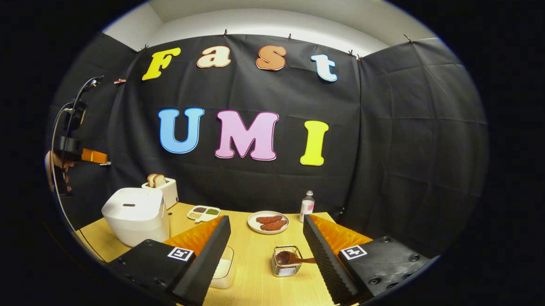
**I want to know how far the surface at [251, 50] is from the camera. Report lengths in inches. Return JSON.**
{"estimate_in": 31}

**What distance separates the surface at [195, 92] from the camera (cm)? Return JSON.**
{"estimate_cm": 74}

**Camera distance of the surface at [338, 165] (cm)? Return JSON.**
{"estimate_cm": 95}

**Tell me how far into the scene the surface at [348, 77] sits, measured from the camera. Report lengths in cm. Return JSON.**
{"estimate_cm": 97}

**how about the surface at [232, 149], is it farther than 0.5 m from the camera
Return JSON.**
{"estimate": true}

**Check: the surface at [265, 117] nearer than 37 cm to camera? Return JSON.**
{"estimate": false}

